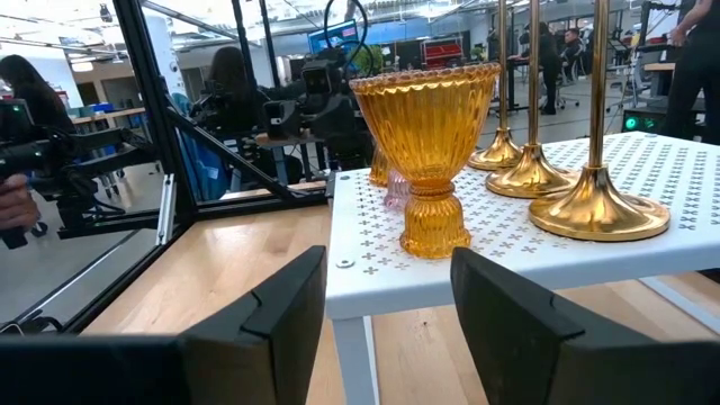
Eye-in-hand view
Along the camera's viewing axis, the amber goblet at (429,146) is 6.6 inches out.
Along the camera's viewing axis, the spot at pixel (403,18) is 184.0 inches out.
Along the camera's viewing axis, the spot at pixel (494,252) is 7.2 inches out.
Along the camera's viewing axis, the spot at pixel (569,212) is 7.7 inches out.
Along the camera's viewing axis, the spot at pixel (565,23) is 190.5 inches out.
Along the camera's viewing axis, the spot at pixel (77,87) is 171.6 inches out.
